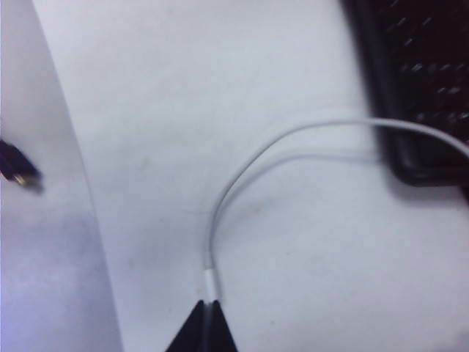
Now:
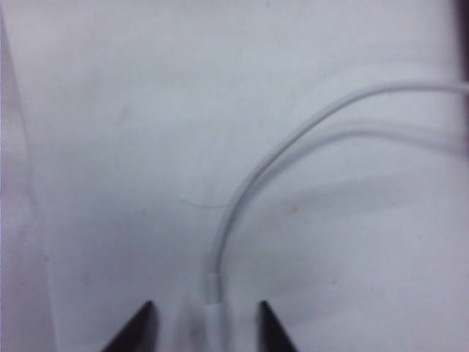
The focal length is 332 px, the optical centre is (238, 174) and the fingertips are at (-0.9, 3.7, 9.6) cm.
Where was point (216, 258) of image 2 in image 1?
[208, 242]
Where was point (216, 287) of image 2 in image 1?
[210, 260]
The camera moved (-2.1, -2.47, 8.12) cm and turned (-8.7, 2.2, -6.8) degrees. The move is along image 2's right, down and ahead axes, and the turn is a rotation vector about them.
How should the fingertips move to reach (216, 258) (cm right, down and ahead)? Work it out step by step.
Match in image 1: (208, 242)
Lens distortion: small
With the camera's turn undone = (208, 242) rotated by (8.7, -2.2, 6.8) degrees = (191, 186)
Disparity in y = 186 - 258 = -72 px
Pixels from centre = 186 - 174 = 12 px
Depth = (focal length × move down - pixels from centre × move ahead) / disparity = (332 × (-2.47) - 12 × 8.12) / (-72) = (-820.04 - 97.44) / (-72) = -917.48 / (-72) = 12.7 cm
Right of the camera = (x - centre x) × depth / focal length = (216 - 238) × 12.7 / 332 = -0.8 cm
Down from the camera = (y - centre y) × depth / focal length = (258 - 174) × 12.7 / 332 = 3.2 cm
Offset = (right, down, depth) - fingertips = (-0.8, 3.2, 12.7) - (-0.9, 3.7, 9.6) = (0.1, -0.5, 3.1) cm
Would the fingertips close on that exact spot? no
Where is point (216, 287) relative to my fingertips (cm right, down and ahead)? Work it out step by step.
Match in image 1: (210, 260)
Lens distortion: small
With the camera's turn undone = (210, 260) rotated by (8.7, -2.2, 6.8) degrees = (191, 204)
Disparity in y = 204 - 287 = -83 px
Pixels from centre = 204 - 174 = 30 px
Depth = (focal length × move down - pixels from centre × move ahead) / disparity = (332 × (-2.47) - 30 × 8.12) / (-83) = (-820.04 - 243.6) / (-83) = -1063.64 / (-83) = 12.8 cm
Right of the camera = (x - centre x) × depth / focal length = (216 - 238) × 12.8 / 332 = -0.8 cm
Down from the camera = (y - centre y) × depth / focal length = (287 - 174) × 12.8 / 332 = 4.4 cm
Offset = (right, down, depth) - fingertips = (-0.8, 4.4, 12.8) - (-0.9, 3.7, 9.6) = (0.1, 0.7, 3.2) cm
Would the fingertips close on that exact spot? no
